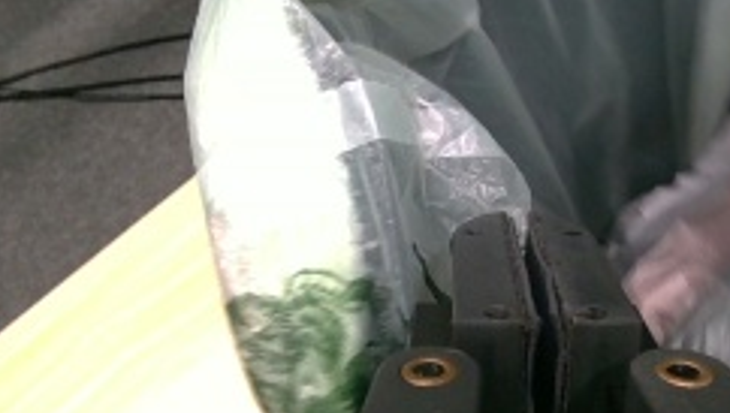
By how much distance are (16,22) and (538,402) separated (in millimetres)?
1848

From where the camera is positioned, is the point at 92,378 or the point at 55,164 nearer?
the point at 92,378

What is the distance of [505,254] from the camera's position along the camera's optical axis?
0.090 meters

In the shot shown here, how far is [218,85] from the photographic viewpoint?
0.320 ft

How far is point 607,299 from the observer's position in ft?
0.249

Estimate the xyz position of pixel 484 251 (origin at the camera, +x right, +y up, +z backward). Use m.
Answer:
(0.017, -0.006, -0.091)

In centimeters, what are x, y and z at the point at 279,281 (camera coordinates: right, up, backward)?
(-1.1, -1.0, -8.8)

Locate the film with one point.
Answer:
[333, 194]

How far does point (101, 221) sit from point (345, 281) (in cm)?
134.9

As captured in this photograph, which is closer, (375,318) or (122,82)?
(375,318)

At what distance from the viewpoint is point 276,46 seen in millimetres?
98

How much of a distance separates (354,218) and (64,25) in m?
1.722

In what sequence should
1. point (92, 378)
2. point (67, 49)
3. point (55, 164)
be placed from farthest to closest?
1. point (67, 49)
2. point (55, 164)
3. point (92, 378)

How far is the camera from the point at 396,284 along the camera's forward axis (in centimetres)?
8.9

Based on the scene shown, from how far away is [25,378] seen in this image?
457 mm

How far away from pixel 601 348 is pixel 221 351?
0.377 m

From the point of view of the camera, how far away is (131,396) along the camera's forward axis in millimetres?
427

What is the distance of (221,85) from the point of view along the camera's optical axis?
9.7cm
